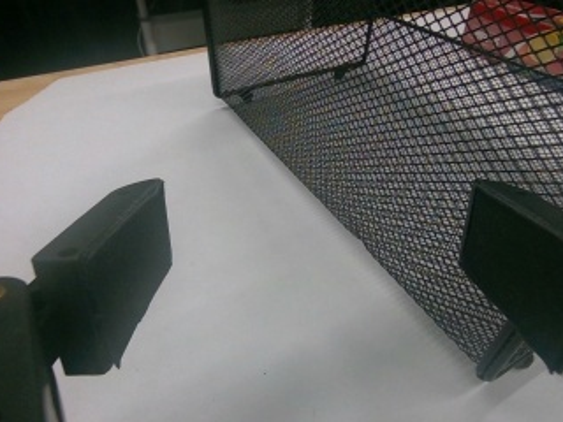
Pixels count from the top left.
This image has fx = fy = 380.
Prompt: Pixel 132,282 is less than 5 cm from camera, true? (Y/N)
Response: N

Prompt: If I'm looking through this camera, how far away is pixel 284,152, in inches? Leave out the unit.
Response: 11.5

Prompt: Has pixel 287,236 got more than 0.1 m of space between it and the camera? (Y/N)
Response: Y

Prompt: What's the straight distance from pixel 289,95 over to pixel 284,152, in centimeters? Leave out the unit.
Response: 10.0

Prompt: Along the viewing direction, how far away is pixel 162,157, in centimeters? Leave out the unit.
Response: 29.3

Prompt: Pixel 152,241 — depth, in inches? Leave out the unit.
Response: 3.7

